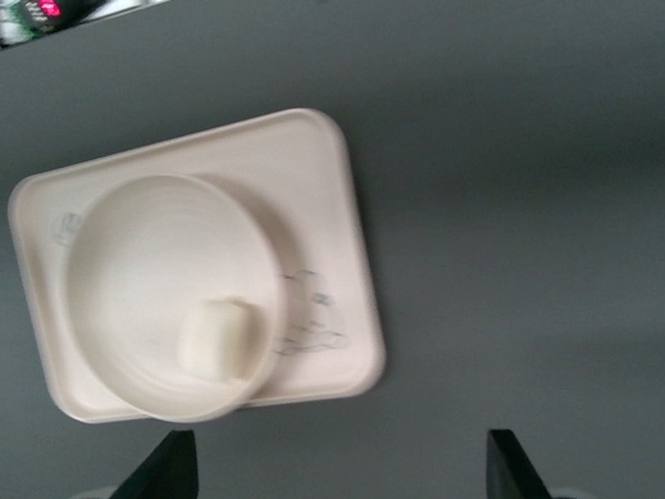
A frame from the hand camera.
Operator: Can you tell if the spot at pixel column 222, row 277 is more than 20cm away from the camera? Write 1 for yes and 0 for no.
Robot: 1
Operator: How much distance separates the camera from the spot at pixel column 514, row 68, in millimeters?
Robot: Approx. 335mm
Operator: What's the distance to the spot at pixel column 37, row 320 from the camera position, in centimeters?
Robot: Approx. 44.9cm
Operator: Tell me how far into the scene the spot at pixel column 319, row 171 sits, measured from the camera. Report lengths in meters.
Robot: Approx. 0.373m
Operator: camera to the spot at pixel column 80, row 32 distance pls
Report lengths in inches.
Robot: Approx. 16.7in
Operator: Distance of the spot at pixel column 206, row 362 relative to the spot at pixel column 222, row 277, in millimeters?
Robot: Approx. 67mm
